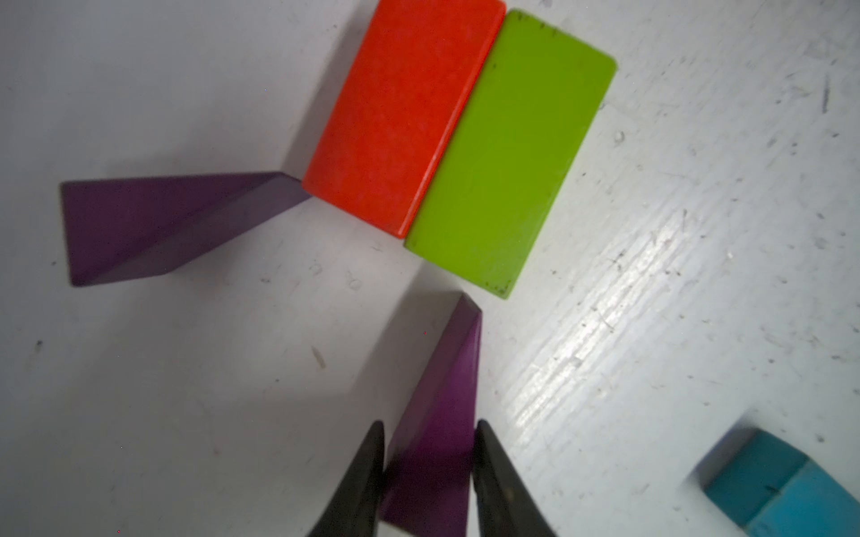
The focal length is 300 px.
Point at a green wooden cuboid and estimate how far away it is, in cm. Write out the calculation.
Pixel: (544, 79)
Opposite edges: (457, 128), (563, 178)
Span in the image = √((563 − 457)² + (178 − 128)²) = 117 px
Physical span ≈ 2.9 cm
Distance from the camera = focal length × physical span / span in the image = 300 × 2.9 / 117 = 7.4 cm
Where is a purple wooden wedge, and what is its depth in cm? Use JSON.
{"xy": [144, 224], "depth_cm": 7.9}
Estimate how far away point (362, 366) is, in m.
0.108
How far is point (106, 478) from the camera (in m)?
0.114
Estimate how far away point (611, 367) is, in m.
0.105
